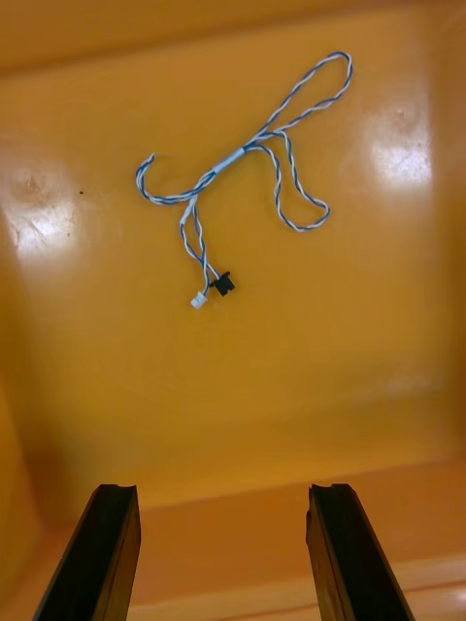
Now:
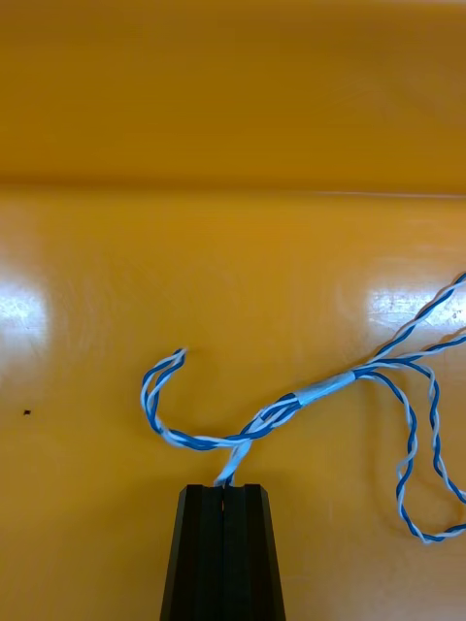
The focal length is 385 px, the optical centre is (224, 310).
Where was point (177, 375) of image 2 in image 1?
[151, 167]
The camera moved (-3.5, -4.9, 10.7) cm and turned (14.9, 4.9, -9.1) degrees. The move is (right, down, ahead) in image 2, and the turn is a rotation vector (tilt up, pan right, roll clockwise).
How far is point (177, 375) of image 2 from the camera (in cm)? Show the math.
Match in image 1: (151, 167)
Lens distortion: small
Without the rotation = (151, 167) rotated by (-14.9, -4.9, 9.1) degrees = (137, 260)
Shift in y = 260 - 375 = -115 px
Pixels from centre = 260 - 310 = -50 px
Depth = (focal length * move down - pixels from centre * move ahead) / shift = (385 * (-4.9) - (-50) * 10.7) / (-115) = (-1886.5 - (-535)) / (-115) = -1351.5 / (-115) = 11.8 cm
